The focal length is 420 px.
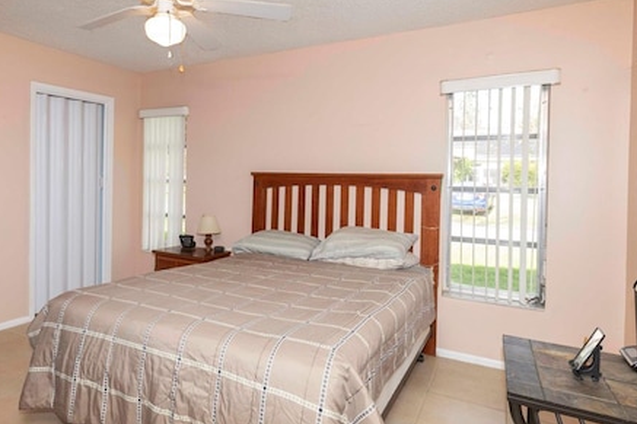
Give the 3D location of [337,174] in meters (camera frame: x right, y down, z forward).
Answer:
(0.15, -0.35, 3.78)

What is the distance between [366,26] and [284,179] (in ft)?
4.93

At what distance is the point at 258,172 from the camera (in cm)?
413

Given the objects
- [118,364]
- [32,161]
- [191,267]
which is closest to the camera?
[118,364]

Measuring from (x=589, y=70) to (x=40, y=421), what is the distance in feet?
13.2

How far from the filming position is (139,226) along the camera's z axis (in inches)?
192

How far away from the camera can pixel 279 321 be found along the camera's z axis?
1.92 m

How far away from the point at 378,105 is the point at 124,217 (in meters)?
3.11

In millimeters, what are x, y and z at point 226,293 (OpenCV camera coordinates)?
(-517, 446, 2340)

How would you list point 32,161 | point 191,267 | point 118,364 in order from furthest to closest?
point 32,161
point 191,267
point 118,364

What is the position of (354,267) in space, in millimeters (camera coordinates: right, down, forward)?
(247, 395, 3222)

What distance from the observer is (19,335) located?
3387 millimetres

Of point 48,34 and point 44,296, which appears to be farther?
point 44,296

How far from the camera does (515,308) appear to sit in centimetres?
337

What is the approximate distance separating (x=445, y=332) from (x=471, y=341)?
187mm

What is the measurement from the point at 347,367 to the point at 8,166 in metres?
3.49

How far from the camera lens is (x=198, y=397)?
1.70 meters

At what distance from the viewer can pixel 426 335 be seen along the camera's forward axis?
3293 millimetres

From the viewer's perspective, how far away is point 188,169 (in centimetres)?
454

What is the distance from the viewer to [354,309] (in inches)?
85.7

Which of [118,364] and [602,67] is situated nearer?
[118,364]

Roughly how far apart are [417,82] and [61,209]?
11.9ft

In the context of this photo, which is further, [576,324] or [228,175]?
[228,175]
